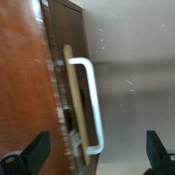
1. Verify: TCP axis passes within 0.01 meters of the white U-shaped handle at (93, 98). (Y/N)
N.
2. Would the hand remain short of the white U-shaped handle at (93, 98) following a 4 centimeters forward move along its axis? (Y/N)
Y.
